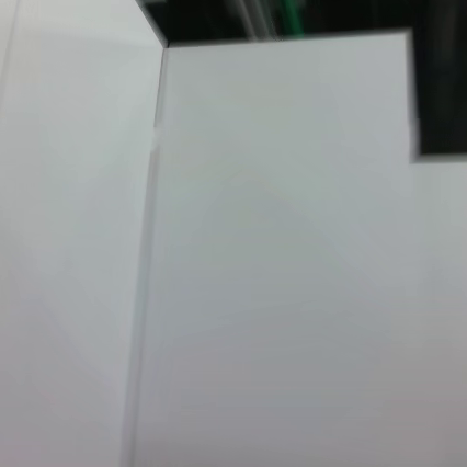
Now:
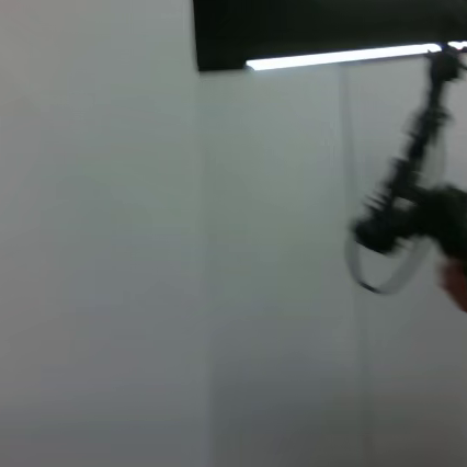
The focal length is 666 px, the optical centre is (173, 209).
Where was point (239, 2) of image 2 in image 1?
[452, 119]
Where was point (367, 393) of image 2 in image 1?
out of view
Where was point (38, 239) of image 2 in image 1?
[241, 274]
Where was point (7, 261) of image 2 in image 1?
[209, 291]
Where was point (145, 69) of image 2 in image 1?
[358, 125]
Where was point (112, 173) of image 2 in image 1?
[317, 219]
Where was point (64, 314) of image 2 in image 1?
[259, 348]
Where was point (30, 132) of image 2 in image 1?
[242, 177]
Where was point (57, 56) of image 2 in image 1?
[274, 112]
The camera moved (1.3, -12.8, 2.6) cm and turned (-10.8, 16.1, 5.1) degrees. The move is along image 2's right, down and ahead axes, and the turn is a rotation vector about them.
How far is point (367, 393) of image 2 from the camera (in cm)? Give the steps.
Same point in image 1: out of view, so can't triangulate
Depth ≈ 127.2 cm
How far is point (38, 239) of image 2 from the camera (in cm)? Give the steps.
Same point in image 1: (241, 274)
Lens distortion: small
With the camera's turn undone = (241, 274) rotated by (10.8, -16.1, -5.1) degrees = (52, 150)
Parallax in y = 150 - 239 = -89 px
Pixels from centre = 150 - 209 = -59 px
Depth = (focal length × move down - pixels from centre × move ahead) / parallax = (666 × (-12.8) - (-59) × 2.6) / (-89) = (-8524.8 - (-153.4)) / (-89) = -8371.4 / (-89) = 94.1 cm
